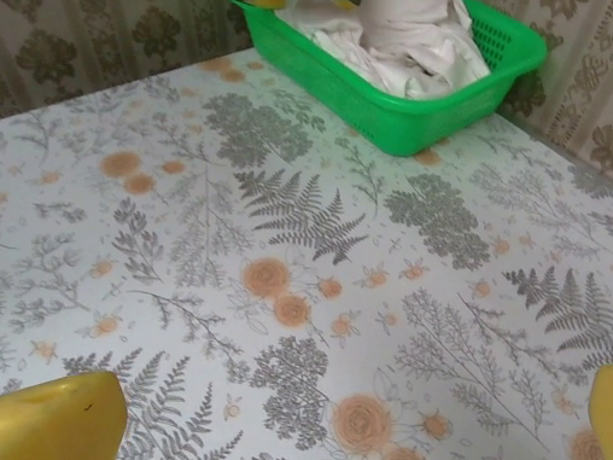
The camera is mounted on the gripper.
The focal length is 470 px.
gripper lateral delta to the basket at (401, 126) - 5.2 centimeters to the right.
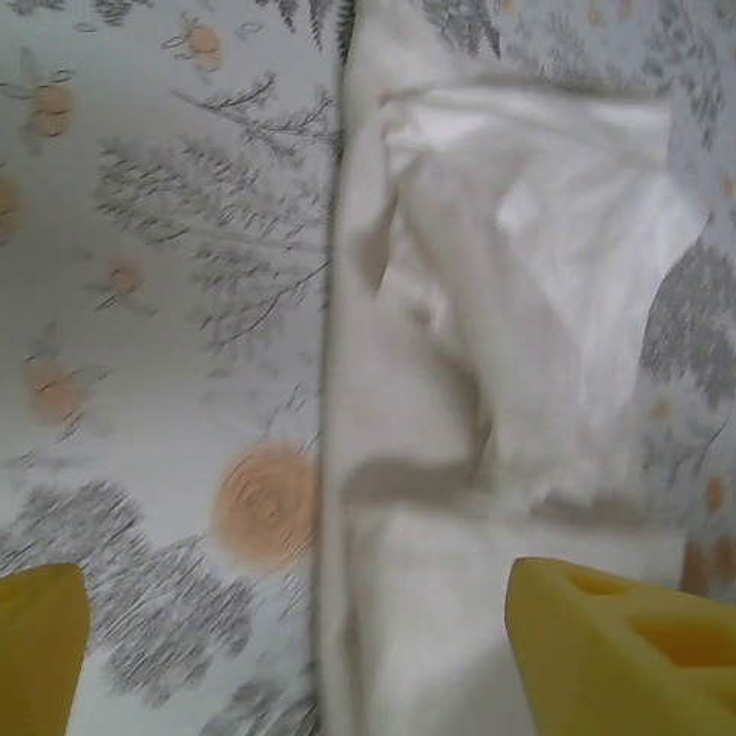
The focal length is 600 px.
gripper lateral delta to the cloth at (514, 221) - 9.6 centimeters to the right.
